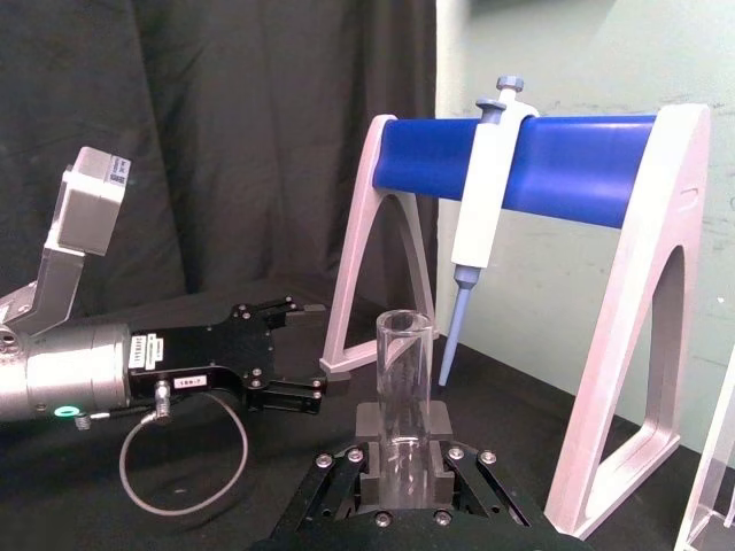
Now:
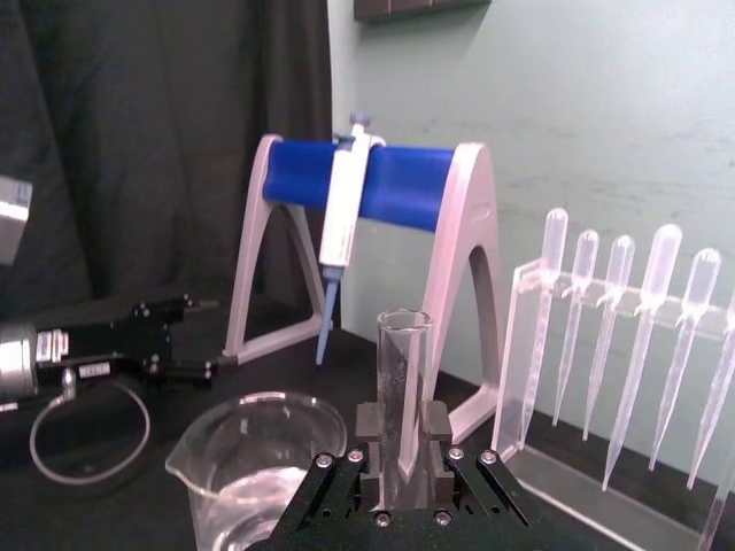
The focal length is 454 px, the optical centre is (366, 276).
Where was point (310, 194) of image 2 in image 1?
[432, 180]
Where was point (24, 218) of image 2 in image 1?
[119, 200]
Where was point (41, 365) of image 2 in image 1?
[134, 373]
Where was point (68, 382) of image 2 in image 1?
[162, 396]
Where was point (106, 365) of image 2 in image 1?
[202, 376]
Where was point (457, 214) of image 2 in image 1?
[662, 201]
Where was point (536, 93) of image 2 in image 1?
[703, 59]
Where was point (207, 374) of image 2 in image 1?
[316, 394]
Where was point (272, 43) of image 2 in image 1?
[375, 22]
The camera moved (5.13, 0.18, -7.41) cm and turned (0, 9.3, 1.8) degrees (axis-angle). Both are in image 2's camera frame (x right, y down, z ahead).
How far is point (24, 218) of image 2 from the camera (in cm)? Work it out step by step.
In image 1: (119, 200)
Lens distortion: small
Without the rotation = (119, 200) rotated by (0, -9.3, -1.8) degrees = (11, 201)
Disparity in y = 201 - 218 = -17 px
Pixels from centre = 201 - 276 = -75 px
Depth = (focal length × move down - pixels from centre × move ahead) / disparity = (454 × 0.18 - (-75) × (-7.41)) / (-17) = (81.72 - 555.75) / (-17) = -474.03 / (-17) = 27.9 cm
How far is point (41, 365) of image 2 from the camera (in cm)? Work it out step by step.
In image 1: (134, 373)
Lens distortion: small
Without the rotation = (134, 373) rotated by (0, -9.3, -1.8) degrees = (35, 392)
Disparity in y = 392 - 365 = 27 px
Pixels from centre = 392 - 276 = 116 px
Depth = (focal length × move down - pixels from centre × move ahead) / disparity = (454 × 0.18 - 116 × (-7.41)) / 27 = (81.72 - (-859.56)) / 27 = 941.28 / 27 = 34.9 cm
